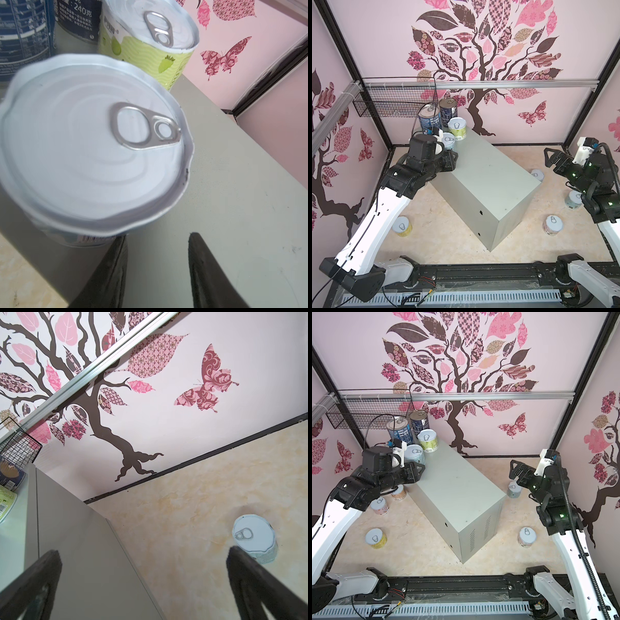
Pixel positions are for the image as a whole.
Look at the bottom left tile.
Q1. whats the distance gripper tips -> the white-lidded can near (253, 538)
I need it in m.
A1. 0.342 m

